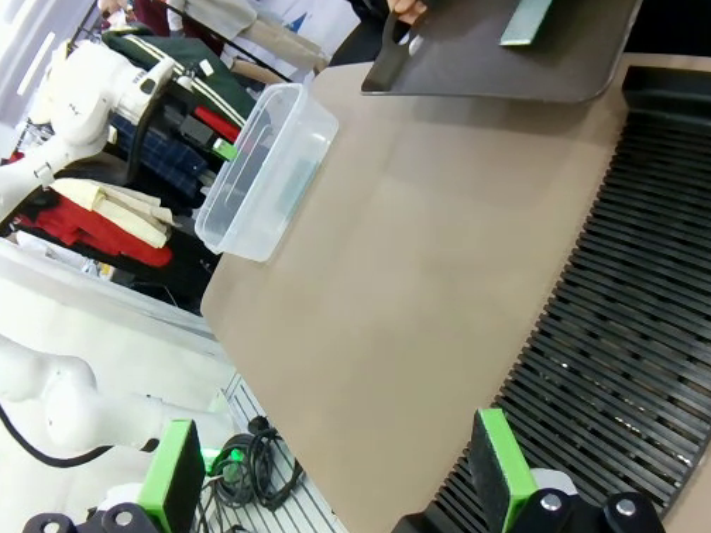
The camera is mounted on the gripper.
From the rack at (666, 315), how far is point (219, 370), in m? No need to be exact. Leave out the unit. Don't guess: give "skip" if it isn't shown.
1.97
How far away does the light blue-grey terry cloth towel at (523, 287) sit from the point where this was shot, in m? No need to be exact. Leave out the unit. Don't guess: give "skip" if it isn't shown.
skip
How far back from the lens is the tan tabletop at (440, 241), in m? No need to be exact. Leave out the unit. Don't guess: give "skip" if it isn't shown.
0.58
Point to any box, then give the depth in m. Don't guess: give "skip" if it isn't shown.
(264, 172), 0.81 meters
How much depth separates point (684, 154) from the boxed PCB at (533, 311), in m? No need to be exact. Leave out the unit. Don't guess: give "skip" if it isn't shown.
skip
